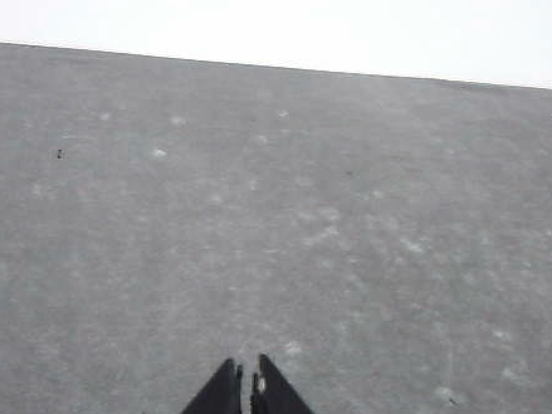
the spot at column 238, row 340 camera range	29.5 cm
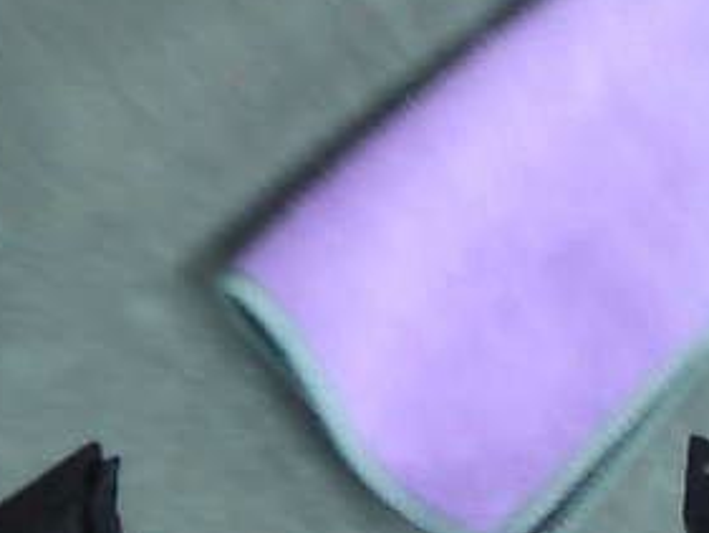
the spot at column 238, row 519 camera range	30.1 cm
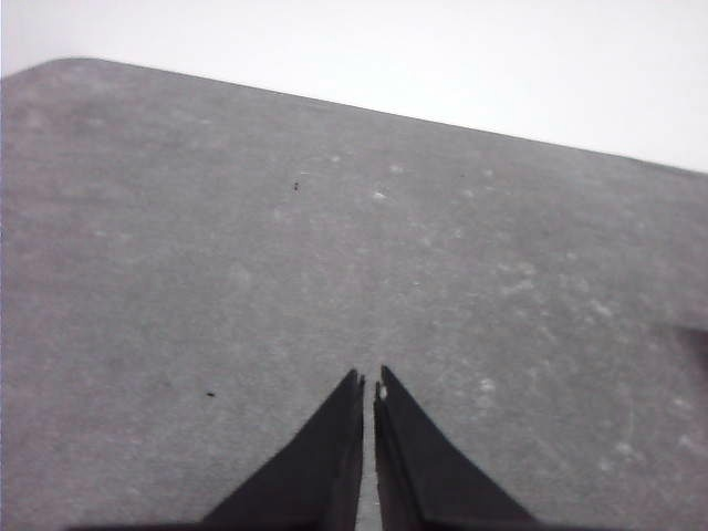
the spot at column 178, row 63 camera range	67.5 cm
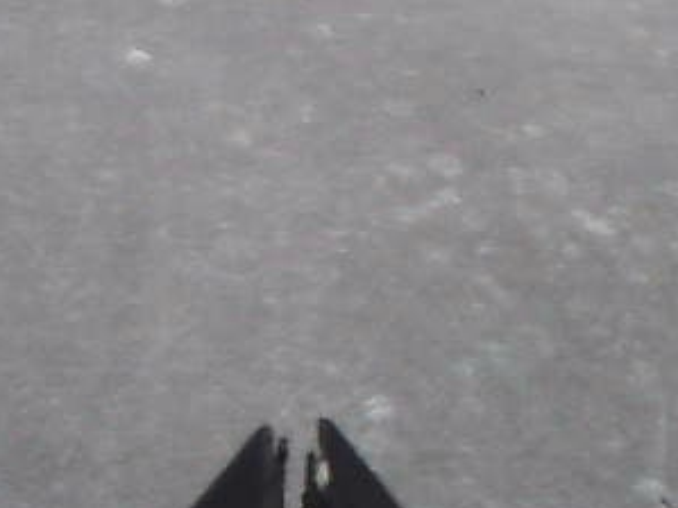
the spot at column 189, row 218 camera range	36.6 cm
